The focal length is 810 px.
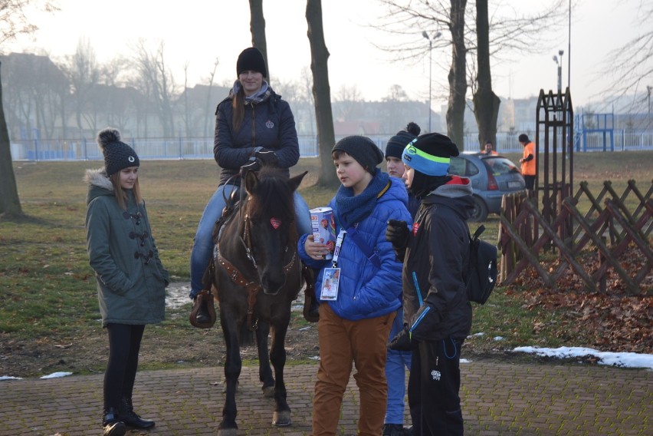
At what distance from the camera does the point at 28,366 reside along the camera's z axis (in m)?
8.30

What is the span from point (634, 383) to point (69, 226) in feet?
55.1

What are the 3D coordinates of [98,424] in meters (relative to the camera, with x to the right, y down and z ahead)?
(-1.74, 1.57, 6.19)

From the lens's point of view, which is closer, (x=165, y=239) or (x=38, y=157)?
(x=165, y=239)

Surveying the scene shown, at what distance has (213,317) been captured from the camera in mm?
6742

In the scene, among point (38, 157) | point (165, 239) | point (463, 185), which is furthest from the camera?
point (38, 157)

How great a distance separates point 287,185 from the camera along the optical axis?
584cm

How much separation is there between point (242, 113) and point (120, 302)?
6.52ft

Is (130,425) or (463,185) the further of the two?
(130,425)

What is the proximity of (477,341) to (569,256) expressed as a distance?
2987mm

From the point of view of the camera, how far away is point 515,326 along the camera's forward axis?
32.0 ft

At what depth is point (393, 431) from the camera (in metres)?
5.84

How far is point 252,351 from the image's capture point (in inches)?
357

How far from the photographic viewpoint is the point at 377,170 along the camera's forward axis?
5297mm

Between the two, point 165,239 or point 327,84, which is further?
point 327,84

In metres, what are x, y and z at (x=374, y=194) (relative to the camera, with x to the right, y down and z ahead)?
(0.30, -0.15, 5.12)

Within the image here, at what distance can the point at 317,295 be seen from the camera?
17.0 ft

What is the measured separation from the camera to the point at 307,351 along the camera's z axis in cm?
891

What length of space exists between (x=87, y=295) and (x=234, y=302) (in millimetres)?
6203

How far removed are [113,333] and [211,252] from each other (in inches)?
45.1

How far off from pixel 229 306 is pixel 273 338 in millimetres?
461

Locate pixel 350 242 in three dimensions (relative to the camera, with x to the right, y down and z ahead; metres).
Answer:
(0.15, 0.15, 5.13)

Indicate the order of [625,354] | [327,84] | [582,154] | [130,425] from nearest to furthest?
[130,425] → [625,354] → [327,84] → [582,154]
